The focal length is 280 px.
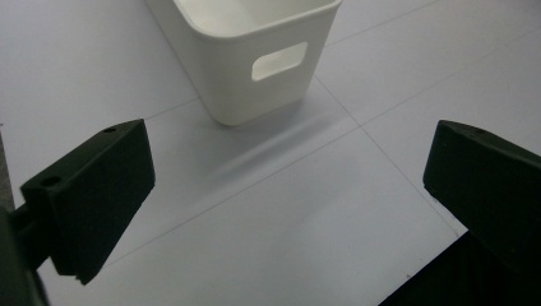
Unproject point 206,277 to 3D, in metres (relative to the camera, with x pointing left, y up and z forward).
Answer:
(0.040, -0.077, 0.170)

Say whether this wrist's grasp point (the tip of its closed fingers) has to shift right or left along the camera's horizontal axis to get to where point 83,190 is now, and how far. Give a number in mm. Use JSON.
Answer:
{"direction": "left", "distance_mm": 45}

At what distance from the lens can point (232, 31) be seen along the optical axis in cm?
27.8

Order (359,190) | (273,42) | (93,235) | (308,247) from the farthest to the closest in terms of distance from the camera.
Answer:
(359,190) > (308,247) > (273,42) > (93,235)

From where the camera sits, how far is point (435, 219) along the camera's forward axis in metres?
0.20

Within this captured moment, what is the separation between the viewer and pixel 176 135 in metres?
0.22

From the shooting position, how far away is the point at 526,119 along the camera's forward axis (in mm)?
251

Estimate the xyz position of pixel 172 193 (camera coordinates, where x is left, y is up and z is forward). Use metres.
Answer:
(0.069, -0.028, 0.194)

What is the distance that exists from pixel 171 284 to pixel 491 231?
163mm

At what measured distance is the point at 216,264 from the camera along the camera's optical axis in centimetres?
17.4

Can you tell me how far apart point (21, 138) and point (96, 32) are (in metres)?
0.12

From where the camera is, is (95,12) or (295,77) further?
(95,12)

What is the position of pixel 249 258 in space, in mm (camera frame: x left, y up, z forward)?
(14, -67, 177)

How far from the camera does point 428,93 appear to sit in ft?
0.84

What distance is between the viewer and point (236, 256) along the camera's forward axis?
177 millimetres

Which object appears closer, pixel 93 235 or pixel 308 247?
pixel 93 235

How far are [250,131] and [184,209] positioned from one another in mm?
78

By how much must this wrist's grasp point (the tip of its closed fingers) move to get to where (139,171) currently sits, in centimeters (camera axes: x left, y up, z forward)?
(4.4, -1.0, -2.5)

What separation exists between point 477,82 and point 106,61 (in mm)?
352

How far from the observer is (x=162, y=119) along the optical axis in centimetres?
22.4

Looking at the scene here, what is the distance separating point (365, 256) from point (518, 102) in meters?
0.22

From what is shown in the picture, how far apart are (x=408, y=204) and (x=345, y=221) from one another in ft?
0.17

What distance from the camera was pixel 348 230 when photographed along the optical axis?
0.626ft

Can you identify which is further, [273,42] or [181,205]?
[181,205]

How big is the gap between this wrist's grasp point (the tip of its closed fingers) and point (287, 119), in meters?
0.13

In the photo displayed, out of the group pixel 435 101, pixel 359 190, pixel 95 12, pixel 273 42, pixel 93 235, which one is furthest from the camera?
pixel 95 12

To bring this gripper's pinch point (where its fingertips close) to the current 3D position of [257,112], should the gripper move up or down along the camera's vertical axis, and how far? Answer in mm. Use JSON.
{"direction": "up", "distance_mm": 27}
